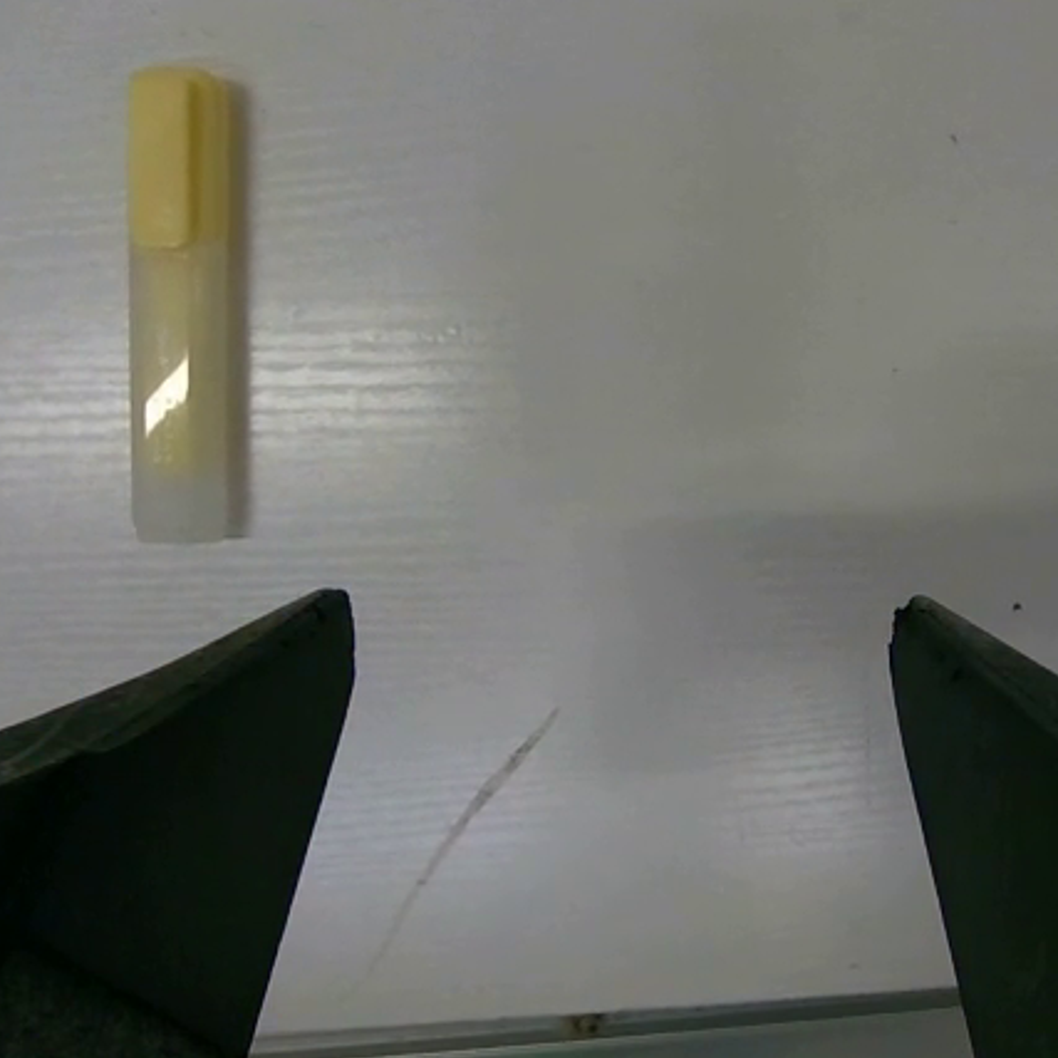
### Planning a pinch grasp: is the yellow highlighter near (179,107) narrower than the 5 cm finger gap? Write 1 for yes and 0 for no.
1

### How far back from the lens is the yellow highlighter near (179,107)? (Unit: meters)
0.233 m

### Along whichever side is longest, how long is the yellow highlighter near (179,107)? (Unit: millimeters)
117 mm

